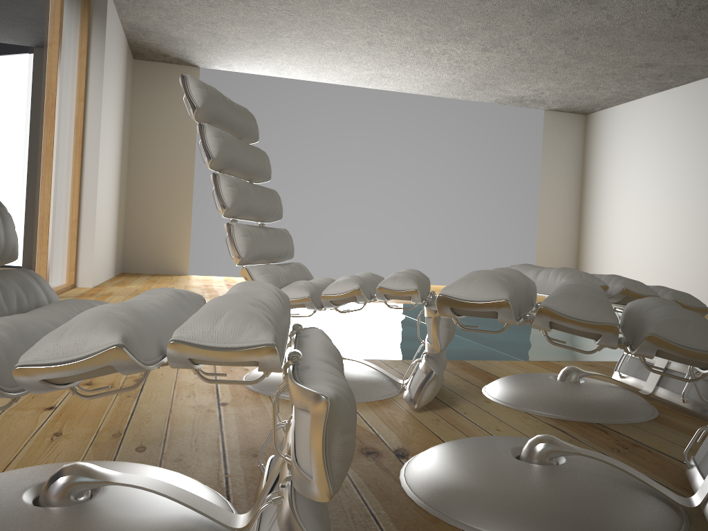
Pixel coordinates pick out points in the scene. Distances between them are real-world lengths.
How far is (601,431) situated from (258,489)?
1.05 meters

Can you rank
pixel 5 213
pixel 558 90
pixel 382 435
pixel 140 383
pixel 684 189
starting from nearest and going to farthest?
pixel 140 383 < pixel 5 213 < pixel 382 435 < pixel 684 189 < pixel 558 90

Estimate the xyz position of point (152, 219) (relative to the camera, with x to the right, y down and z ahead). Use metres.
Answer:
(-2.34, -0.32, 7.10)

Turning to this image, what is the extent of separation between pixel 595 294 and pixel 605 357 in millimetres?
2119

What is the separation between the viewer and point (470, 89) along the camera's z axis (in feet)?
24.6

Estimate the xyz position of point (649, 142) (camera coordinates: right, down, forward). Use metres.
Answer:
(3.52, -1.25, 7.29)

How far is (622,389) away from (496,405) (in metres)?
0.44

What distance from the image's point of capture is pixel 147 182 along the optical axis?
708 cm

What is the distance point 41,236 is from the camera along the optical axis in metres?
3.87

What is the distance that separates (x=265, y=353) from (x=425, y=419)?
1109 mm

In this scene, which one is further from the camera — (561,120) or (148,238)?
(561,120)

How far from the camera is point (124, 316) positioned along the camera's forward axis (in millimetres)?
762

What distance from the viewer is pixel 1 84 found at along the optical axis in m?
2.95

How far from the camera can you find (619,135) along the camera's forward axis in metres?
7.81

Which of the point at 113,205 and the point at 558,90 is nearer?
the point at 113,205

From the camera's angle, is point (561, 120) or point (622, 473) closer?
point (622, 473)

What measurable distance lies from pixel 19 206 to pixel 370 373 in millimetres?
2396

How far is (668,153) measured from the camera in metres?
6.97

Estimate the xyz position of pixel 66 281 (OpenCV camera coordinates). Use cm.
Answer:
(-221, 27, 471)

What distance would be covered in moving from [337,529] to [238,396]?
88 cm

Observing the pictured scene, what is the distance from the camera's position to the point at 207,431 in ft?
4.87

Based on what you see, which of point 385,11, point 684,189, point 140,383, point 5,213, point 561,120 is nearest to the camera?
point 140,383

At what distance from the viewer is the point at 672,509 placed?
112 cm
